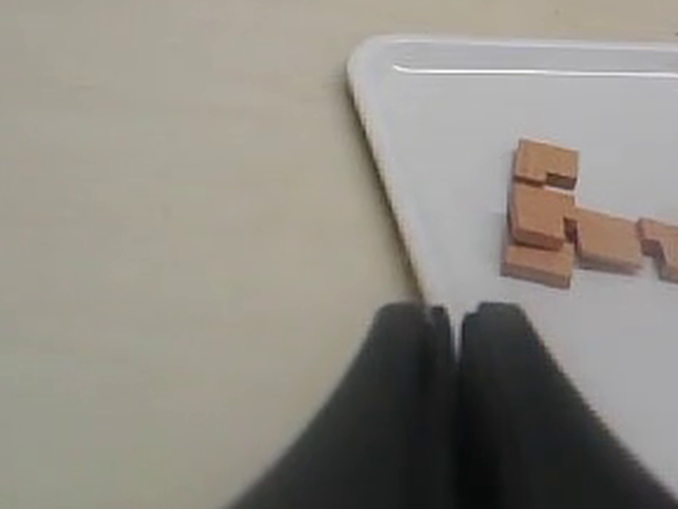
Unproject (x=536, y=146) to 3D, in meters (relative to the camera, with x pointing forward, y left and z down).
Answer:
(0.449, -0.078, -0.042)

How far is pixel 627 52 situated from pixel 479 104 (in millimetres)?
91

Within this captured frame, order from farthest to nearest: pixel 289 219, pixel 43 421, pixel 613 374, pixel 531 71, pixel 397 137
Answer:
pixel 531 71, pixel 397 137, pixel 289 219, pixel 613 374, pixel 43 421

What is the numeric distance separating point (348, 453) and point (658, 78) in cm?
46.6

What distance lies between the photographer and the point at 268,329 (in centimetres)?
36.9

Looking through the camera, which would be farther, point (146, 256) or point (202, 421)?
point (146, 256)

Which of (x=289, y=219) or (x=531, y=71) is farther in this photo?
(x=531, y=71)

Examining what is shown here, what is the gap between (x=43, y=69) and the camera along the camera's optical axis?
45.7 cm

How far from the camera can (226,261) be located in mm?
389

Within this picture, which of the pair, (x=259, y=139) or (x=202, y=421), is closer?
(x=202, y=421)

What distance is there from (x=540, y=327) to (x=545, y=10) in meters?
0.23

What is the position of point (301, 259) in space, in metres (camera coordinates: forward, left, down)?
(0.394, 0.012, 0.001)

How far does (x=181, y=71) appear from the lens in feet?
1.54

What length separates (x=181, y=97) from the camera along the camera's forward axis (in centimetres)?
45.6

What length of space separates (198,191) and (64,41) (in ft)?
0.35

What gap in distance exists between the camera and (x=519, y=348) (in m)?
0.10

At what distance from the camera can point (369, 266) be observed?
39.5 centimetres

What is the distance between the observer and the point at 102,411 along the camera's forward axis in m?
0.34

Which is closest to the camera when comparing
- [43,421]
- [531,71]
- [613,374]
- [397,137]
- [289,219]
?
[43,421]

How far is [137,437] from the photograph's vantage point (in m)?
0.33

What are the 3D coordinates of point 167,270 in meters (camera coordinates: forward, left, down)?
(0.383, 0.055, 0.005)

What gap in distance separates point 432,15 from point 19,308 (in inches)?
10.02

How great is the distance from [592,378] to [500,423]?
0.939 feet
